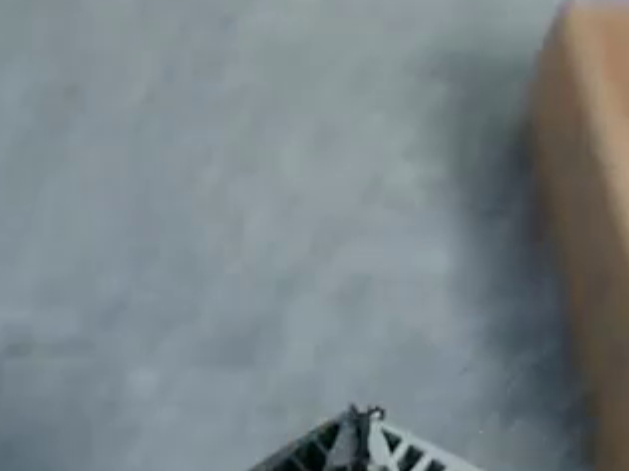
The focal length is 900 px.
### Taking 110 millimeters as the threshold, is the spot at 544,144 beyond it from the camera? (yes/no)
Yes.

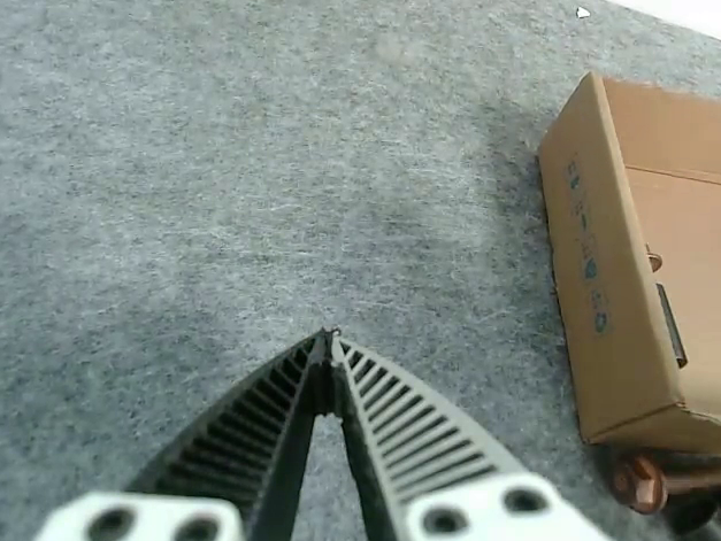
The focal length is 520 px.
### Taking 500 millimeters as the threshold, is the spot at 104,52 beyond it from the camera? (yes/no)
No.

